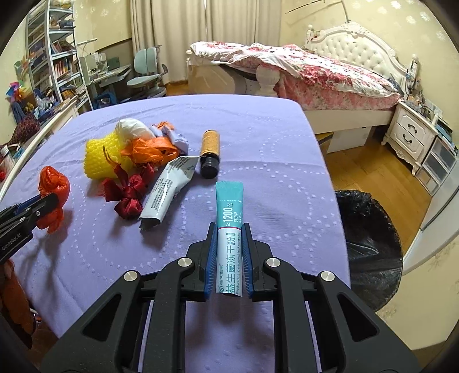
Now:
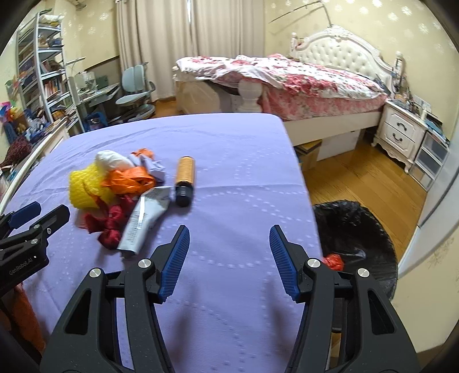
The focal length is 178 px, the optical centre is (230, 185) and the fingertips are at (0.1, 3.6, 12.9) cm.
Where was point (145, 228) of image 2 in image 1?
[169, 196]
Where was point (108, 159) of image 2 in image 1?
[130, 128]
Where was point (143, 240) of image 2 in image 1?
[166, 209]
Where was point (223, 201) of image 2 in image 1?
[249, 175]
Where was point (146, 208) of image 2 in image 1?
[171, 176]
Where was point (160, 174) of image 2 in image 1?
[184, 146]
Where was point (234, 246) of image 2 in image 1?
[264, 219]
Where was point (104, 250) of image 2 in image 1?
[120, 221]
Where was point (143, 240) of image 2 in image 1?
[167, 209]
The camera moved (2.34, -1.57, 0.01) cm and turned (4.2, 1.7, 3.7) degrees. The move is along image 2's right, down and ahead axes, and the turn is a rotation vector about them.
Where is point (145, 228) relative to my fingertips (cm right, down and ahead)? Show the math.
In image 1: (169, 196)
Lens distortion: too large to triangulate
Depth ~ 14.8 cm
Right of the camera ~ -7.9 cm
Down from the camera ~ 4.0 cm
From the fingertips = (right, down, depth) - fingertips = (-7.9, 4.0, 14.8) - (0.1, 3.6, 12.9) = (-8.0, 0.4, 1.9) cm
Between the fingers? no
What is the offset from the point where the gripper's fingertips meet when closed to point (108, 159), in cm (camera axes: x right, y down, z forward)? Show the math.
In image 1: (130, 128)
Lens distortion: too large to triangulate
Depth ~ 17.6 cm
Right of the camera ~ -14.8 cm
Down from the camera ~ -3.1 cm
From the fingertips = (right, down, depth) - fingertips = (-14.8, -3.1, 17.6) - (0.1, 3.6, 12.9) = (-14.9, -6.7, 4.7) cm
Between the fingers? no
